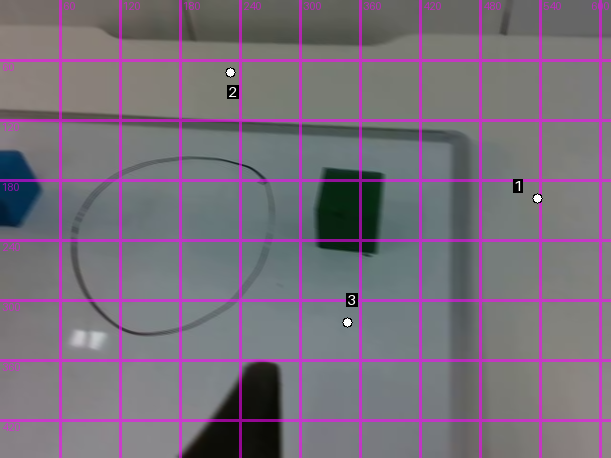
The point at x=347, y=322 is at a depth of 0.442 m.
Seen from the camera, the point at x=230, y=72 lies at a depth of 0.694 m.
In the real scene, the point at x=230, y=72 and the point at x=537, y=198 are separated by 0.380 m, point to point.
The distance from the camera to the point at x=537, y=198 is 0.517 m.
